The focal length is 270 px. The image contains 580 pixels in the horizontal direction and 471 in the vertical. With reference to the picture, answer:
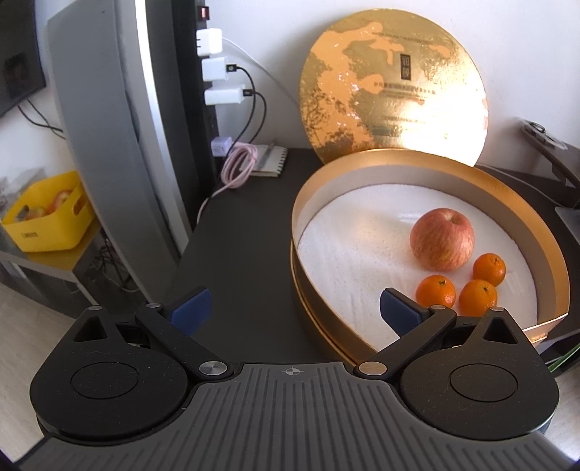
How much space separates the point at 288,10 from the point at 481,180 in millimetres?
479

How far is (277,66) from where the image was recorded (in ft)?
1.595

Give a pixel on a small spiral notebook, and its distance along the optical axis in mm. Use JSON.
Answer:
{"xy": [269, 161], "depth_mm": 539}

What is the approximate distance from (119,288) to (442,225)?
1000 millimetres

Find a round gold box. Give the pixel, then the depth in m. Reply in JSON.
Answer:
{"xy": [363, 174], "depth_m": 0.430}

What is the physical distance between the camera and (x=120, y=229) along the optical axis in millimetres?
534

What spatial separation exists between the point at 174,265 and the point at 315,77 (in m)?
0.501

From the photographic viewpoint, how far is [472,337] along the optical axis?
0.068 meters

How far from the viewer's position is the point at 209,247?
1.267 ft

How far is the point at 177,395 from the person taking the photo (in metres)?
0.049

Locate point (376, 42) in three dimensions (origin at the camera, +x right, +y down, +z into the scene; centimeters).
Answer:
(14.1, -33.3, 37.9)

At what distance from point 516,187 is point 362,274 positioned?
0.529 meters

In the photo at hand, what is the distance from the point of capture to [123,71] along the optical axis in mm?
307

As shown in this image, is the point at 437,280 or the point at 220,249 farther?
the point at 220,249

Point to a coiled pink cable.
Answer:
(239, 167)

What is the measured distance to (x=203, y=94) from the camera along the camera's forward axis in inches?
17.25

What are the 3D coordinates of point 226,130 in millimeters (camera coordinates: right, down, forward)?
(-153, -220, 549)

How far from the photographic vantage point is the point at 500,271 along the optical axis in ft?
0.884

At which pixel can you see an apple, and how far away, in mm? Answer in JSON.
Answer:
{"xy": [442, 239], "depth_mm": 280}

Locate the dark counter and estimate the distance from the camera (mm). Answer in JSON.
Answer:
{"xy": [246, 254], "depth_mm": 375}

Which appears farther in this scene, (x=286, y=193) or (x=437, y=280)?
(x=286, y=193)

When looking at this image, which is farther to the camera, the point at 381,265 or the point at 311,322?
the point at 381,265
